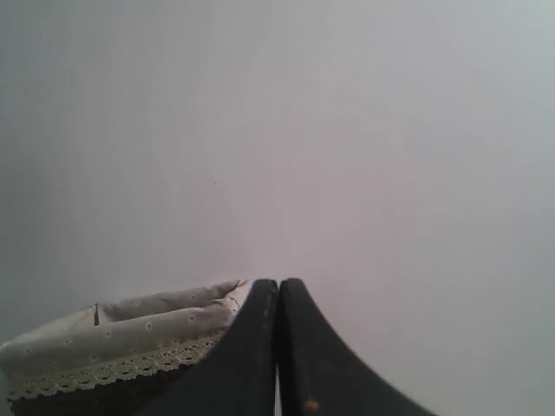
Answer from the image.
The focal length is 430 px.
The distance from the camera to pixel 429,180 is 27 inches.
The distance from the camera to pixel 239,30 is 29 inches.
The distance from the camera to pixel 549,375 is 26 inches.
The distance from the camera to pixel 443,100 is 28 inches.
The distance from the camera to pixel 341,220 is 28 inches.
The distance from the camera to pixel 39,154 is 30 inches.
